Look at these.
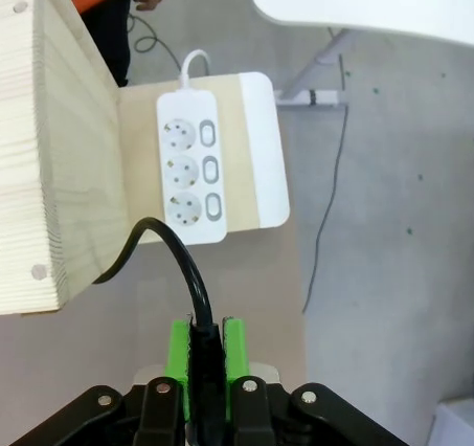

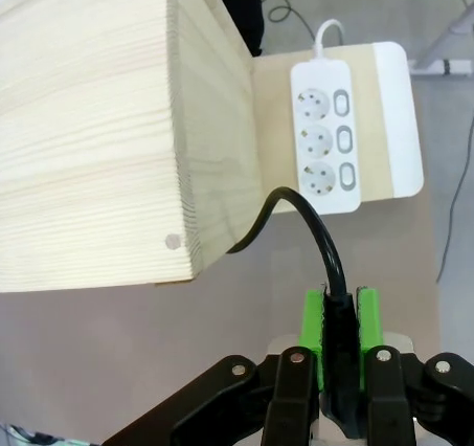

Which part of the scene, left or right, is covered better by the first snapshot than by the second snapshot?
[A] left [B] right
B
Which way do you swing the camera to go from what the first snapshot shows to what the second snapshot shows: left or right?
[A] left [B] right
A
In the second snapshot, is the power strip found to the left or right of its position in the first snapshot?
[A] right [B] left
A
